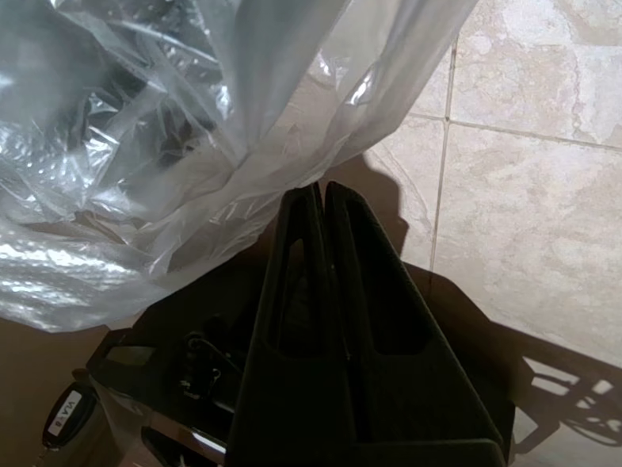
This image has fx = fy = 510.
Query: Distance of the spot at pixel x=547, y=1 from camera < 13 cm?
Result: No.
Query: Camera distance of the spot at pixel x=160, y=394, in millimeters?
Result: ~449 mm.
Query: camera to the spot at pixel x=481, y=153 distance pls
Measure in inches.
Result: ~16.1 in.
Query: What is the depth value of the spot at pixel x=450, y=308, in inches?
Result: ~23.4 in.
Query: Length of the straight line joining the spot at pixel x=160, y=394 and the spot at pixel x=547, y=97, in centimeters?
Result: ~38.8 cm.
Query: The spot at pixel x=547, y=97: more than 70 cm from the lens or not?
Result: No.
